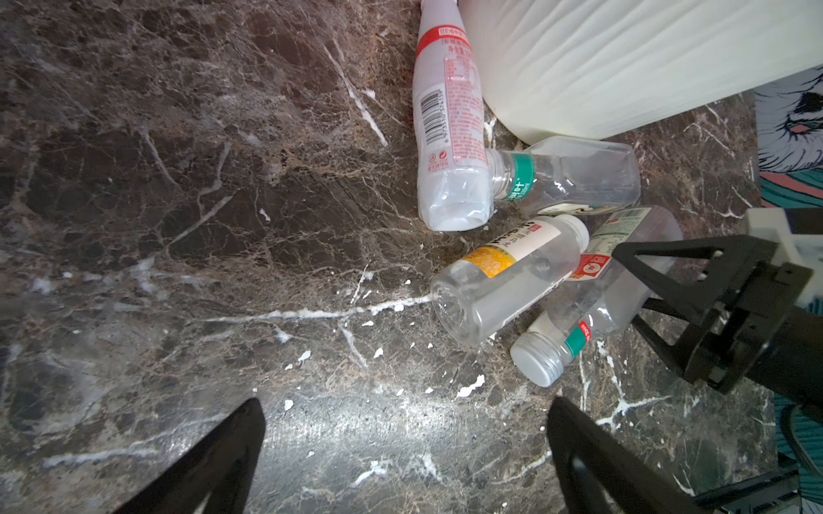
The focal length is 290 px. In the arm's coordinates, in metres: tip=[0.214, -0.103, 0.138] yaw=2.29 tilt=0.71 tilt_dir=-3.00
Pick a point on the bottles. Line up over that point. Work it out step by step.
Bottles: at (502, 281)
Going straight down, the gripper lands at: (329, 343)
Error right in the image ≈ 0.109 m
Error up in the image ≈ 0.041 m
Image right, in the arm's axes = (cos(yaw), sin(yaw)) = (cos(2.29), sin(2.29)) = (-0.659, 0.752)
Image up, in the arm's axes = (-sin(yaw), cos(yaw)) = (-0.752, -0.659)
Move = error right × image right + error up × image up = 0.109 × (-0.659, 0.752) + 0.041 × (-0.752, -0.659) = (-0.103, 0.055) m
Goal = tip + move = (0.214, -0.103) + (-0.103, 0.055) = (0.111, -0.048) m
Length of the move = √((-0.103)² + 0.055²) = 0.117 m
Lined up before moving (within 0.02 m)? 0.117 ≥ 0.02, so no
